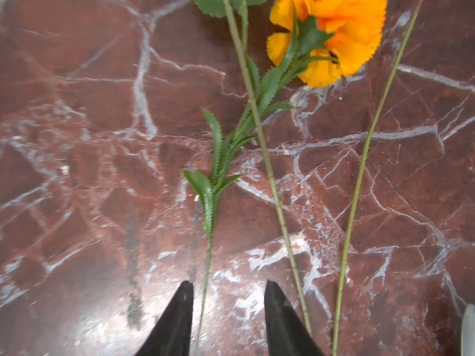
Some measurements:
what move, relative to the hand itself, reaches the orange bloom
Give it in centimetres.
6.2 centimetres to the right / 11.0 centimetres up / 7.3 centimetres forward
From the jaws, how far left or right is the thin green stem located at (413, 20)? Give it in centimetres.
14.0 centimetres to the right
How far forward along the approach axis does the thin green stem located at (413, 20) sit relative to the gripper's fingertips? Give it in centimetres.
12.9 centimetres
How much up or down, in end-effector terms, separates the jaws' aim from the thin green stem located at (413, 20)? Give it in centimetres.
11.3 centimetres up
